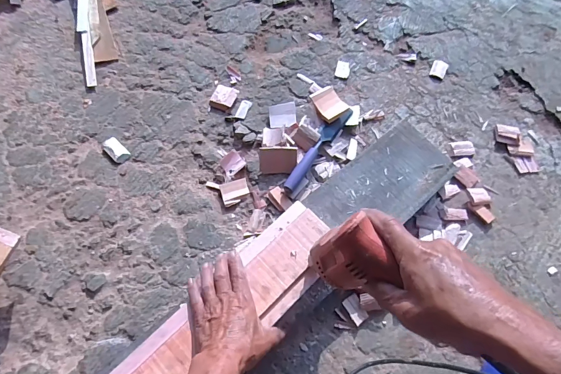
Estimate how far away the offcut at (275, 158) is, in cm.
74.7
